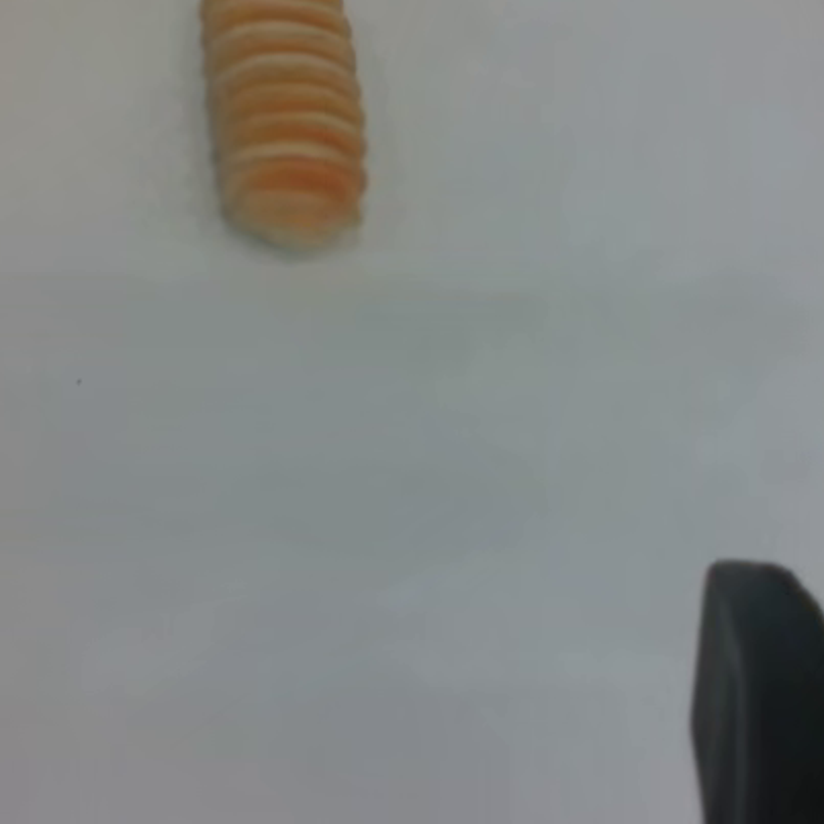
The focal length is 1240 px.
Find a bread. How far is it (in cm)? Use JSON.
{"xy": [285, 99], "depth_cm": 49.2}
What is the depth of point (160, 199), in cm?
51.4
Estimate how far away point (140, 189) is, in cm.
51.6
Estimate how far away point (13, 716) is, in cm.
40.4
